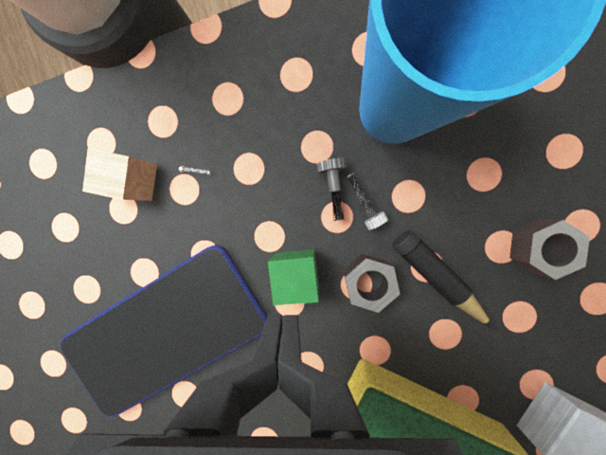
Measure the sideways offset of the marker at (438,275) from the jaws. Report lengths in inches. right by 4
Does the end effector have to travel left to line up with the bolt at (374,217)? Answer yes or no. No
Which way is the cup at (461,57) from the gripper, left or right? right
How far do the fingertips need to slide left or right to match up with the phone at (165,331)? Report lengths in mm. left by 96
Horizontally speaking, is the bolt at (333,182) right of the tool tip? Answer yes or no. Yes
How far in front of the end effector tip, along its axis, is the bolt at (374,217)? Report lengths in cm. 8
